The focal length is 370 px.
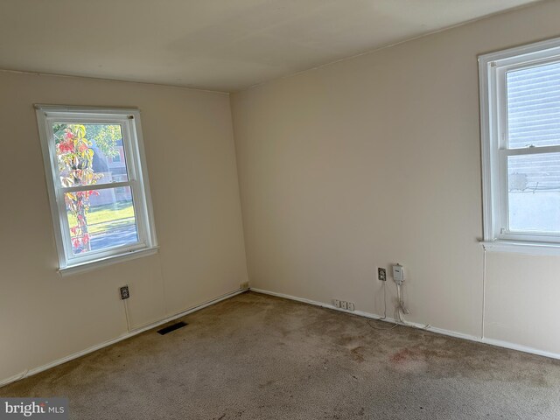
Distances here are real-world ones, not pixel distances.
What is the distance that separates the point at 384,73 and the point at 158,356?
290 centimetres

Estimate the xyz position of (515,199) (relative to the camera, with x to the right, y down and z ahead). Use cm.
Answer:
(163, -7, 254)

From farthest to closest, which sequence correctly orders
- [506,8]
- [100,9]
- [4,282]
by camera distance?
1. [4,282]
2. [506,8]
3. [100,9]

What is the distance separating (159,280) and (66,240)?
921 millimetres

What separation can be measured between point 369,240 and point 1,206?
2.90m

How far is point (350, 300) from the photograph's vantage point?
3.46m

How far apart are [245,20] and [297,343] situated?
237 centimetres

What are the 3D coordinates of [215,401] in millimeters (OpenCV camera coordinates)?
(-404, 1202, 2309)

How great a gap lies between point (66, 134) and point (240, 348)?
2288 mm

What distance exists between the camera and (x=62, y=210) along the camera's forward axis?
118 inches

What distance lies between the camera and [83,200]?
10.3ft

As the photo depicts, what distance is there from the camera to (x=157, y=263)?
3.59 m

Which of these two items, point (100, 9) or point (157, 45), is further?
point (157, 45)

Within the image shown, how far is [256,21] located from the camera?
219 centimetres

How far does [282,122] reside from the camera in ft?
12.2

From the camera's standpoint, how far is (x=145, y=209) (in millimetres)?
3508

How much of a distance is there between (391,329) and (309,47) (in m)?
2.35

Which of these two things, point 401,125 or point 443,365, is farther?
point 401,125

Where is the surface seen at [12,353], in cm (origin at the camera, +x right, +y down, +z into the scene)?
(-200, 107, 275)

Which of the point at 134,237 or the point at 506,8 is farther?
the point at 134,237

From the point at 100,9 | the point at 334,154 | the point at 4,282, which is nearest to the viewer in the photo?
the point at 100,9

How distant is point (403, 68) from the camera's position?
2.85m

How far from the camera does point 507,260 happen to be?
255cm
